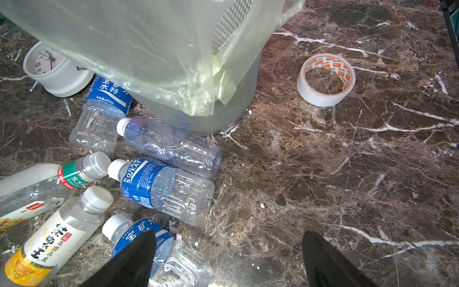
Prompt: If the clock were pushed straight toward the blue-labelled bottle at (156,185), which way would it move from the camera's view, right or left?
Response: right

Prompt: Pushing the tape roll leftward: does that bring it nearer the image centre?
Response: yes

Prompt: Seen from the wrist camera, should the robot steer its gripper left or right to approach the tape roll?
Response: right

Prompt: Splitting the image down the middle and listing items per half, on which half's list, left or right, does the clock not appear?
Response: right

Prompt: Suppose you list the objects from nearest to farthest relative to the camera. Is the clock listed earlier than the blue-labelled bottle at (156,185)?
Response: no

